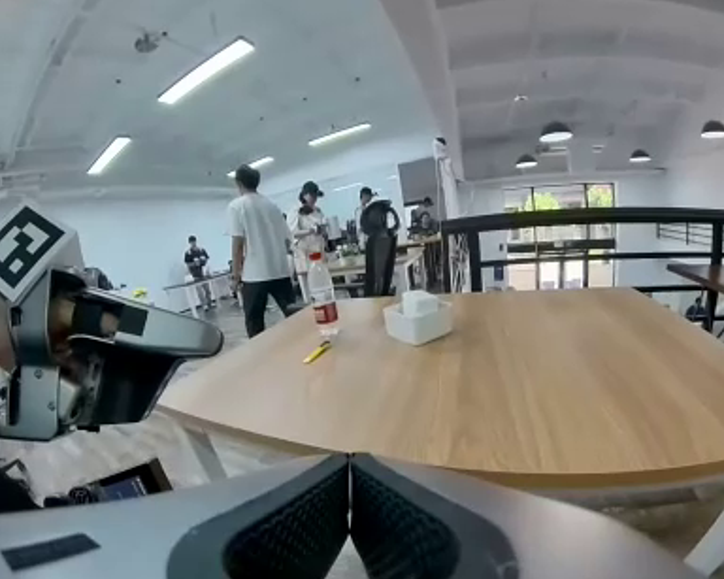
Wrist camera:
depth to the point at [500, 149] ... 5402 millimeters
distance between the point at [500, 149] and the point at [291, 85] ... 4198 millimeters
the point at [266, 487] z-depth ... 74 millimeters
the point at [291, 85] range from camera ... 3910 millimeters
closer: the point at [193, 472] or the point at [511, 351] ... the point at [511, 351]
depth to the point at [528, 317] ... 675 millimeters
